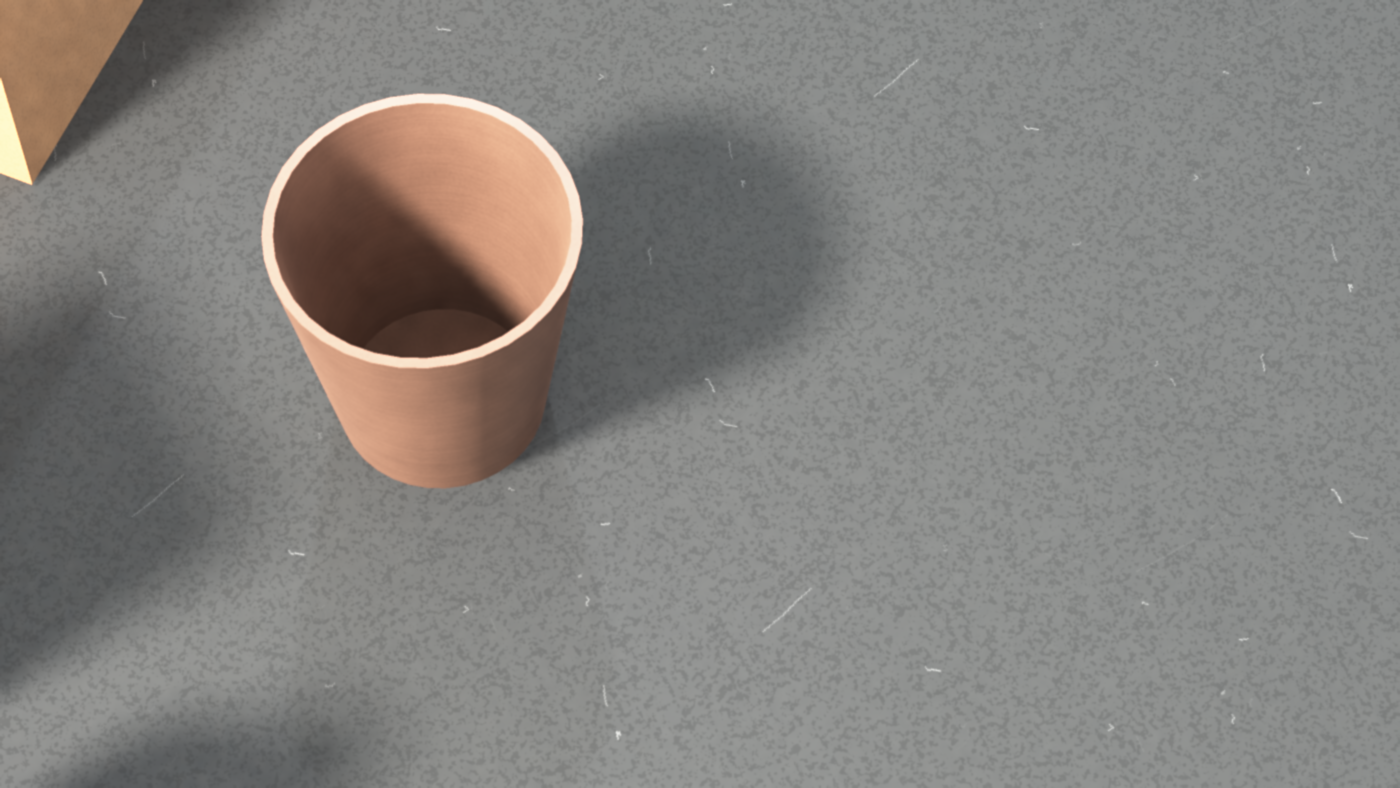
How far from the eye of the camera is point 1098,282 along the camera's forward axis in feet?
3.622

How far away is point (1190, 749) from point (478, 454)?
8.82 inches

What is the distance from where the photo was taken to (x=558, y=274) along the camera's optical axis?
1.026m

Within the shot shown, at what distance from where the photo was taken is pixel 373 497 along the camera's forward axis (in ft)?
3.499

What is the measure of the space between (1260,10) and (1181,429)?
158 millimetres

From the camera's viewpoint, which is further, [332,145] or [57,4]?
[57,4]

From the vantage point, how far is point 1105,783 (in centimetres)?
102.4

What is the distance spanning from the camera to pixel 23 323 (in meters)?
1.095

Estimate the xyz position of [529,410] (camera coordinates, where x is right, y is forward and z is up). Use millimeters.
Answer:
(-50, 1045, -5)

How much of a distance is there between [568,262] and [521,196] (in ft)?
0.162

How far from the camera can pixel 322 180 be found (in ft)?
3.353

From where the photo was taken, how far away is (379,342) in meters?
1.087

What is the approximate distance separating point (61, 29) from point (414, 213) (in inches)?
5.24

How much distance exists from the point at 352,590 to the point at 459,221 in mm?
114

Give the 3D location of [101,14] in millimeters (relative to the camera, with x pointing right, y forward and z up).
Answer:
(-189, 1123, 120)

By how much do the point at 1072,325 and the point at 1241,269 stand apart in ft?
0.188

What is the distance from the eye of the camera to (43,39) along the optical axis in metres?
1.087

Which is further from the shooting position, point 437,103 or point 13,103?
point 13,103

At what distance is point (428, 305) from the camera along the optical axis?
109.1cm

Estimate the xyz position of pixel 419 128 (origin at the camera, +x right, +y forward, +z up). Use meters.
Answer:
(-0.081, 1.026, 0.076)

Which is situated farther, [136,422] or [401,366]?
[136,422]
